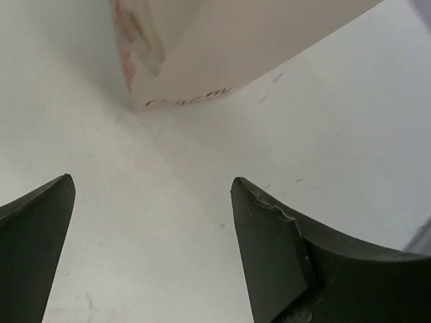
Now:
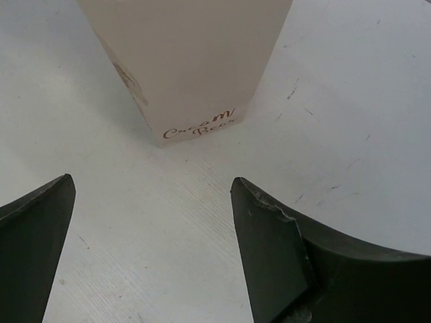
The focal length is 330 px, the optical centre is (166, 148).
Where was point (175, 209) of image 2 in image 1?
[141, 184]
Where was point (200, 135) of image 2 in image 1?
[181, 105]
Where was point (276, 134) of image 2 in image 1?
[256, 118]
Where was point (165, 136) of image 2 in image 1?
[148, 104]
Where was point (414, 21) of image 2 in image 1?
[397, 27]
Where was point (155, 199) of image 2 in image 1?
[120, 170]
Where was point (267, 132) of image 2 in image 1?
[248, 113]
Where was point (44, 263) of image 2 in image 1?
on the gripper
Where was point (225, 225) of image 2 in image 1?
[191, 206]
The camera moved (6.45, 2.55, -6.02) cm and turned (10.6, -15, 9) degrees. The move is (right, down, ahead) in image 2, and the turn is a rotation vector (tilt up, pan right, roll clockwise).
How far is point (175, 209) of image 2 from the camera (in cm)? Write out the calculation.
Match in image 1: (141, 184)
Lens distortion: small
Without the rotation = (141, 184) rotated by (-10.6, 15, -9) degrees = (240, 246)
Disparity in x = 240 - 175 = 65 px
Pixels from centre = 240 - 166 = 74 px
Depth = (focal length · move right - pixels from centre · move ahead) / disparity = (330 · 6.45 - 74 · (-6.02)) / 65 = (2128.5 - (-445.48)) / 65 = 2573.98 / 65 = 39.6 cm
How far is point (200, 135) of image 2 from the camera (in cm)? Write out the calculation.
Match in image 1: (181, 105)
Lens distortion: small
Without the rotation = (181, 105) rotated by (-10.6, 15, -9) degrees = (268, 157)
Disparity in x = 268 - 200 = 68 px
Pixels from centre = 268 - 166 = 102 px
Depth = (focal length · move right - pixels from centre · move ahead) / disparity = (330 · 6.45 - 102 · (-6.02)) / 68 = (2128.5 - (-614.04)) / 68 = 2742.54 / 68 = 40.3 cm
